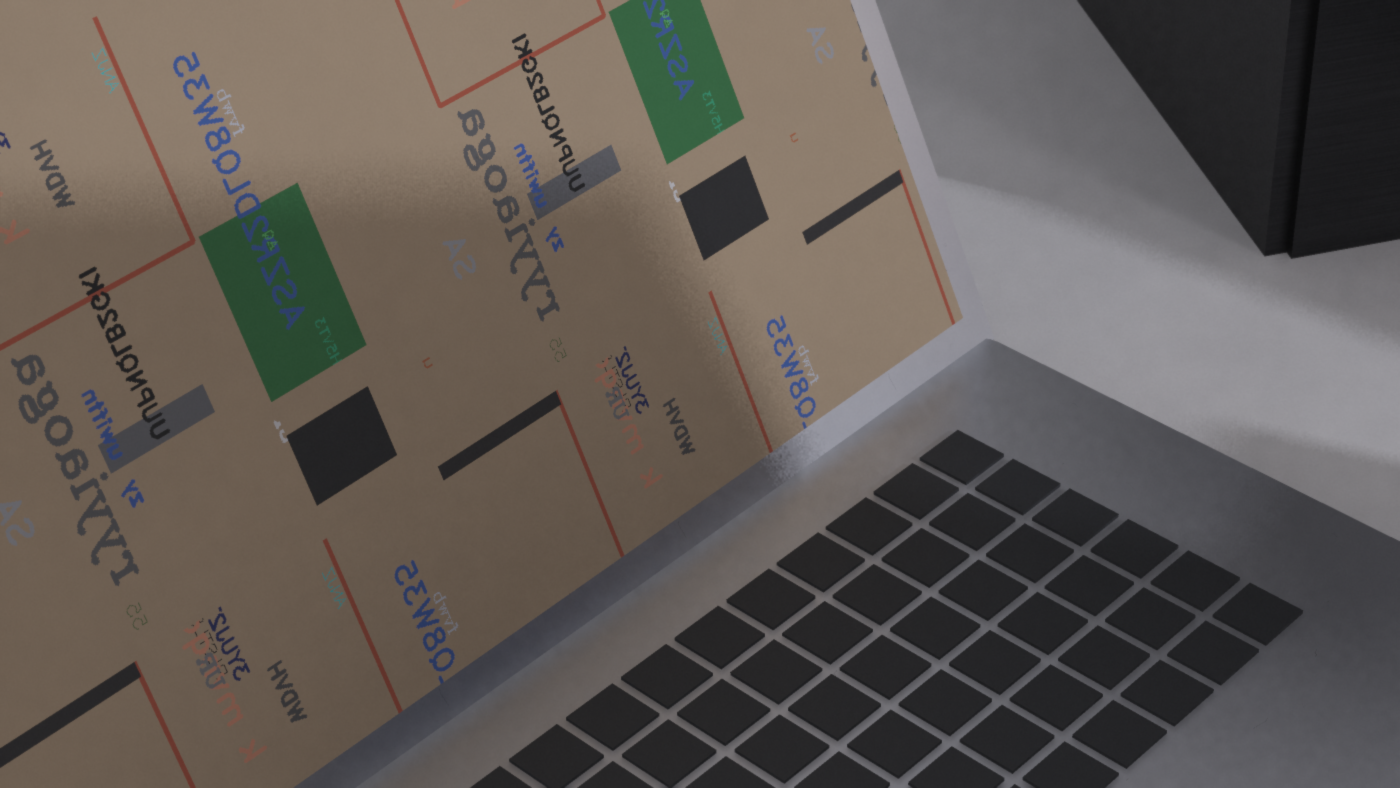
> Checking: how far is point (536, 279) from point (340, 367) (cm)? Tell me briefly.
Point (536, 279) and point (340, 367) sit about 6.1 cm from each other.
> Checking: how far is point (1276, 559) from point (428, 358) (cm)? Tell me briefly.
Point (1276, 559) and point (428, 358) sit about 22.3 cm from each other.
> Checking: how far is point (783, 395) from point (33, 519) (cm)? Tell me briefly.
Point (783, 395) and point (33, 519) sit about 21.9 cm from each other.
